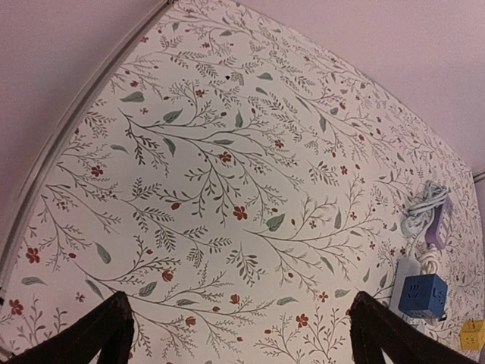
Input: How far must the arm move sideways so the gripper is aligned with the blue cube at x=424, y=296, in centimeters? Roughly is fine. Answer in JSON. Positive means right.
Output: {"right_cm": 27}
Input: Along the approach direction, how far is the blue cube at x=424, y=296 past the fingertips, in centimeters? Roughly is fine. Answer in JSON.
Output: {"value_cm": 13}
